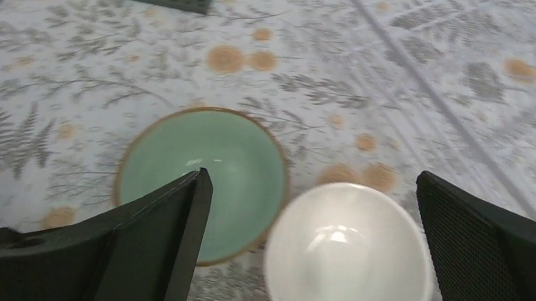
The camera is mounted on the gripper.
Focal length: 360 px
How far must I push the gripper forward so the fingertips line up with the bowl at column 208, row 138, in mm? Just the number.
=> 103
